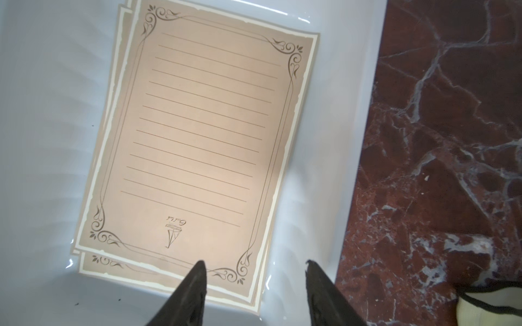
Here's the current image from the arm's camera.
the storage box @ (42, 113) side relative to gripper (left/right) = left
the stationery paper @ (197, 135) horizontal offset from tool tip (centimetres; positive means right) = -5.9
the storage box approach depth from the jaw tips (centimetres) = 8.3
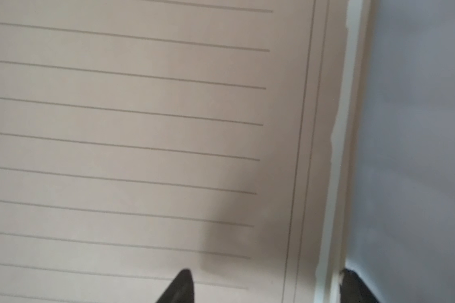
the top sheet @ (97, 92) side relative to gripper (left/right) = left
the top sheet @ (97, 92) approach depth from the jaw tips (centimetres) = 2.5
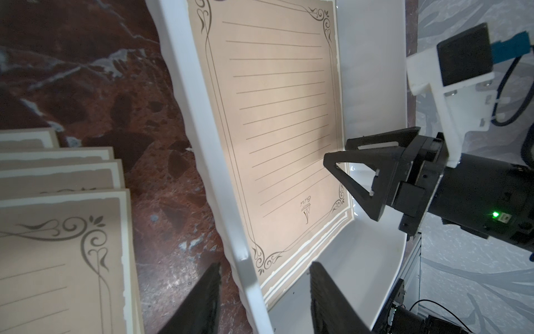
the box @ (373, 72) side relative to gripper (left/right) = right
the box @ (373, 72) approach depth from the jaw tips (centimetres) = 18.8
